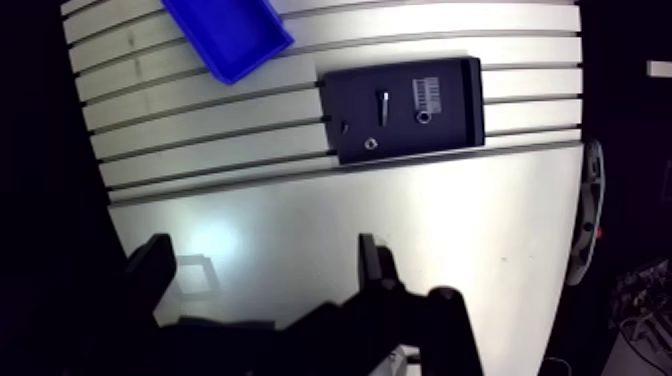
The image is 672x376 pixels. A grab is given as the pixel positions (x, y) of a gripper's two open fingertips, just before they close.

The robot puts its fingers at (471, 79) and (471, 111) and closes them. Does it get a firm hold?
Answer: No

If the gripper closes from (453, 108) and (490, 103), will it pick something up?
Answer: Yes

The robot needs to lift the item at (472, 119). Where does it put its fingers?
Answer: [[457, 101], [485, 90]]

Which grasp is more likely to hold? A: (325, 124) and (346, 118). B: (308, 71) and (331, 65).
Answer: A

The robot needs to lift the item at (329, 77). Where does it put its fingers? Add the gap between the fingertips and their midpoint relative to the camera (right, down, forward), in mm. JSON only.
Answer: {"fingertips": [[323, 124], [347, 117]], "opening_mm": 34, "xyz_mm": [5, -105, 516]}

